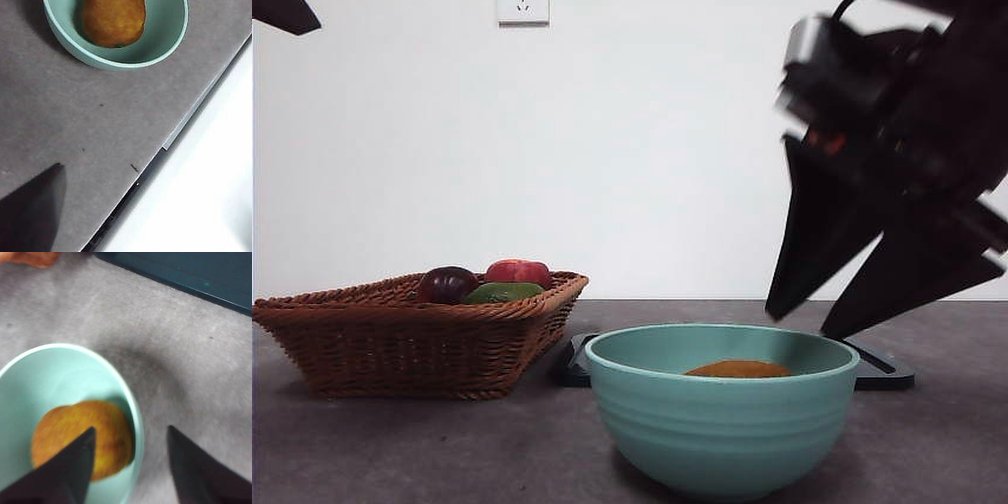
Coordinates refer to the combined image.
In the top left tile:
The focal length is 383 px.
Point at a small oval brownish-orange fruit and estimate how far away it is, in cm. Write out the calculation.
Location: (112, 7)
Edge pixels: (81, 7), (145, 7)
Size in pixels = 145 − 81 = 64 px
True size ≈ 5.3 cm
Depth = focal length × true size ÷ size in pixels = 383 × 5.3 ÷ 64 = 31.7 cm
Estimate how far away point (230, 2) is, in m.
0.429
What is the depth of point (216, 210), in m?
0.345
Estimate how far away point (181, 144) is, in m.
0.351
